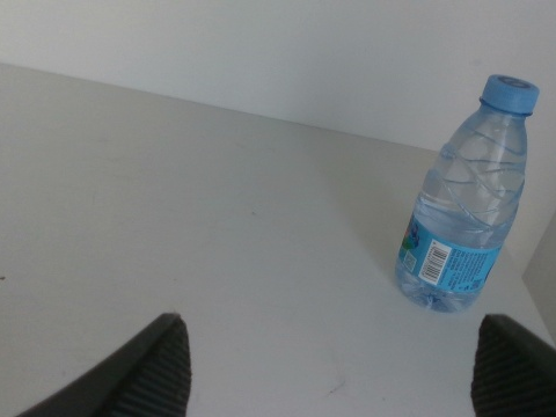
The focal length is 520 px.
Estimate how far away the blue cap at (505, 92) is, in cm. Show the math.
True size ≈ 3.1 cm
Opposite edges: (486, 87), (536, 102)
Size in pixels = sqrt((536 - 486)^2 + (102 - 87)^2) = 52 px
Distance = focal length * true size / size in pixels = 520 * 3.1 / 52 = 31.0 cm
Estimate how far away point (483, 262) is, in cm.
36.6
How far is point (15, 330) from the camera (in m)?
0.304
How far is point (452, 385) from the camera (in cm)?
34.0
